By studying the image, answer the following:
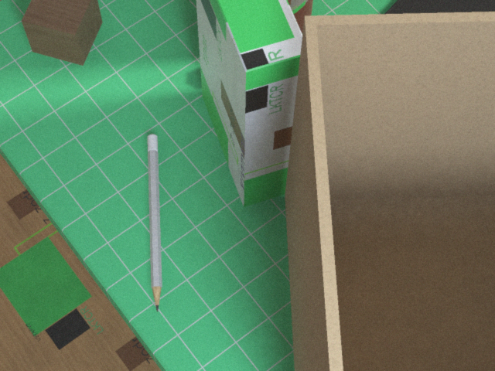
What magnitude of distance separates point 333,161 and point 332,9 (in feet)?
0.582

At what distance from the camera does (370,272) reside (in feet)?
2.159

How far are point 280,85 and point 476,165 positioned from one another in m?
0.170

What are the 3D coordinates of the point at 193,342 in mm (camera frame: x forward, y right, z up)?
(639, -36, -104)

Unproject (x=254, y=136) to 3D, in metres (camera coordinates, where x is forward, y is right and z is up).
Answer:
(0.587, 0.004, 0.030)

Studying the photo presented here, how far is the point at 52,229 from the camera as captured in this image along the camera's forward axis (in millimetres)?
1667

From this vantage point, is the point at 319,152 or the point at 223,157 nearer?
the point at 319,152

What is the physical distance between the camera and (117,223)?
675 millimetres

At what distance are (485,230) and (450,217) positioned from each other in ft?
0.084

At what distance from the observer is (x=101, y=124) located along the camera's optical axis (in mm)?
708

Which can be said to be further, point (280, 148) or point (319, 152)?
point (280, 148)

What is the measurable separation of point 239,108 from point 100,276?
6.62 inches

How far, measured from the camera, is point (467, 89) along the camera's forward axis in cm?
54.7

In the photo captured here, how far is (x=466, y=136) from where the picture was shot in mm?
600

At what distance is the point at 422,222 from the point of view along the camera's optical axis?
674 mm

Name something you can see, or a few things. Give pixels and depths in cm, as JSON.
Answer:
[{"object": "pencil", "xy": [155, 218], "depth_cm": 66.9}]

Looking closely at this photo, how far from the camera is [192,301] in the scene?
0.651 m

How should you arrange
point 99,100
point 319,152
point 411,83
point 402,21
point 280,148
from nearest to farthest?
point 319,152 < point 402,21 < point 411,83 < point 280,148 < point 99,100
